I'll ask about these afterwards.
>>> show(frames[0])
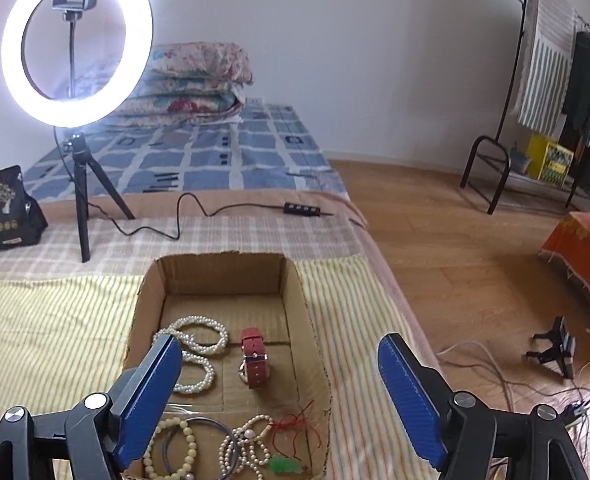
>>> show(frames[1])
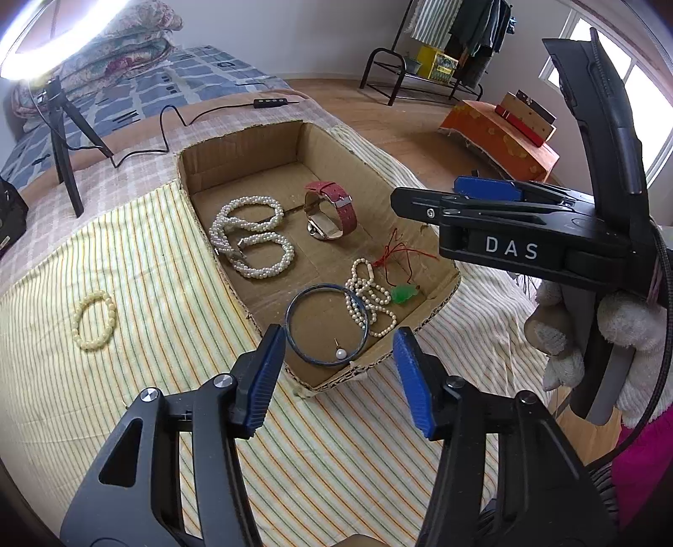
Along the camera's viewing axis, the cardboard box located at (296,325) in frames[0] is 330 millimetres out.
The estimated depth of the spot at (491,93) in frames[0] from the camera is 1585 millimetres.
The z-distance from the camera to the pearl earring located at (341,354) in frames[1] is 198 millimetres.
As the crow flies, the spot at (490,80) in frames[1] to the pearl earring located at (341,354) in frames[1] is 3134 millimetres.
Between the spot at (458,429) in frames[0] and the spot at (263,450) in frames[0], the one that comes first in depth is the spot at (458,429) in frames[0].
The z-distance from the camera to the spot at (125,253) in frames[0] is 442 millimetres.
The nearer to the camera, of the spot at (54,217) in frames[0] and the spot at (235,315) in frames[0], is the spot at (235,315) in frames[0].
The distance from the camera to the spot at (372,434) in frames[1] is 173 millimetres.
